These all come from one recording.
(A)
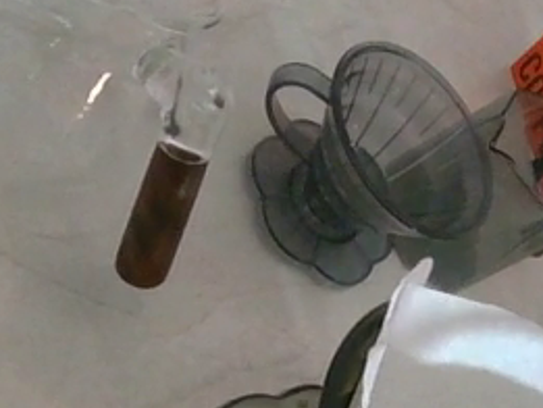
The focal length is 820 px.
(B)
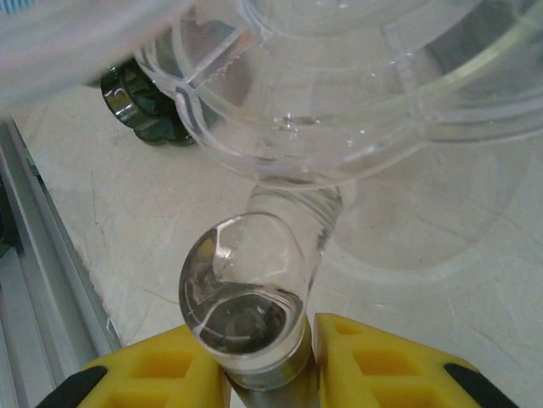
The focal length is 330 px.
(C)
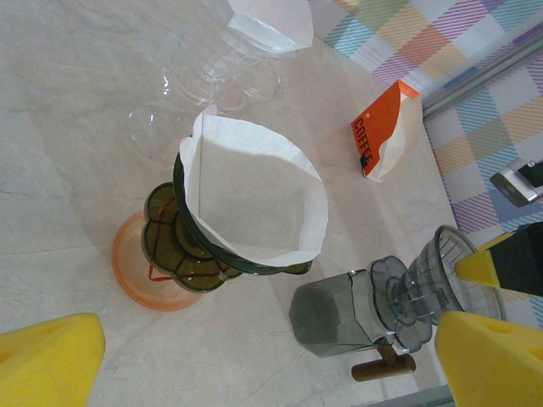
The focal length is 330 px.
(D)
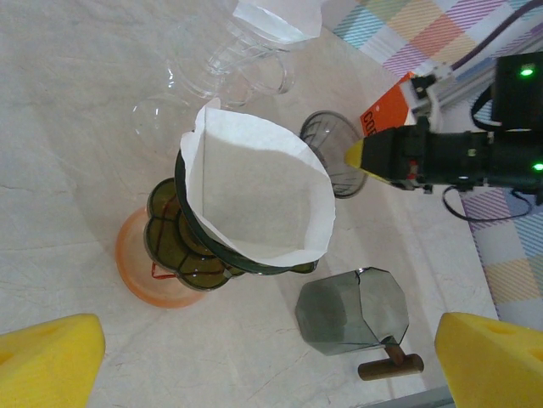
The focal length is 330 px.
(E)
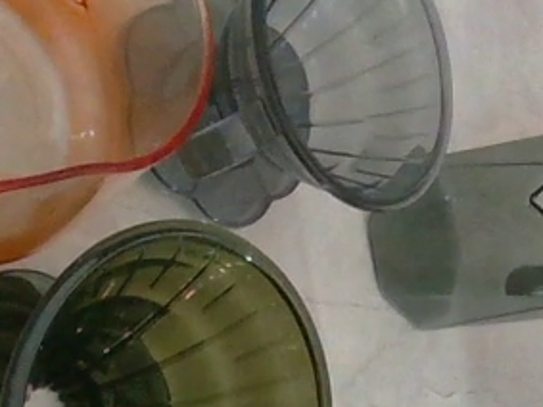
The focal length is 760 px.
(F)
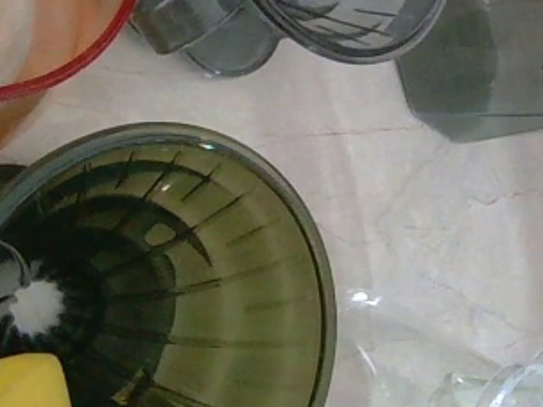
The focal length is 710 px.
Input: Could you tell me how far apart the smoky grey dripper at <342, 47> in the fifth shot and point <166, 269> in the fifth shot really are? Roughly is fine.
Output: Roughly 14 centimetres in a straight line.
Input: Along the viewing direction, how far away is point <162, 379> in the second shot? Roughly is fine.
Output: I'd estimate 6 centimetres.
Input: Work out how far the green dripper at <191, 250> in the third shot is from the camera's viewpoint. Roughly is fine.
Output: It's roughly 25 centimetres from the lens.
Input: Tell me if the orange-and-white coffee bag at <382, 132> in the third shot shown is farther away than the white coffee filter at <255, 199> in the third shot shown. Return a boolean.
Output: true
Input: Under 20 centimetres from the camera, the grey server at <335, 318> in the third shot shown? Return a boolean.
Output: false
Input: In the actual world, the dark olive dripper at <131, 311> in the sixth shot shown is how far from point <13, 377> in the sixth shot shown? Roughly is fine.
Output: About 14 centimetres.
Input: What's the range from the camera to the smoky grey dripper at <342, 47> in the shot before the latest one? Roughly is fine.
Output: Close to 31 centimetres.
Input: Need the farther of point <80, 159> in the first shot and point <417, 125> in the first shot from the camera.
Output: The more distant is point <417, 125> in the first shot.
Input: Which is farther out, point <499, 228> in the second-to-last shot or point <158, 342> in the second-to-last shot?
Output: That would be point <499, 228> in the second-to-last shot.
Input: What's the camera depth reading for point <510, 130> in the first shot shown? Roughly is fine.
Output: Depth: 43 centimetres.
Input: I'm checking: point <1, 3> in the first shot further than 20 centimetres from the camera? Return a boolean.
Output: true
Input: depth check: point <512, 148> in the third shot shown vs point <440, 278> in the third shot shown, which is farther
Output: That's point <512, 148> in the third shot shown.
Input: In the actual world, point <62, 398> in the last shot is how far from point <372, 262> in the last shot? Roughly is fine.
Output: Straight line: 24 centimetres.
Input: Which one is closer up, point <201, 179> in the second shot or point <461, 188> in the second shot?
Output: It looks like point <461, 188> in the second shot is nearer.
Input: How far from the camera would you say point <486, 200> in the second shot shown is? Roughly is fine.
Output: The camera is 14 centimetres from point <486, 200> in the second shot shown.
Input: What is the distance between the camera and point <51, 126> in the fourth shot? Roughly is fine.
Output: I'd say 31 centimetres.
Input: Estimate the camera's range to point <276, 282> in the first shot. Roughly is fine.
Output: The camera is 42 centimetres from point <276, 282> in the first shot.
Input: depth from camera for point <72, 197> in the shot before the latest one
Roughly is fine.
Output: Around 24 centimetres.
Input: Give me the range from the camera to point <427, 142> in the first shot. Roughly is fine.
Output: 44 centimetres or so.
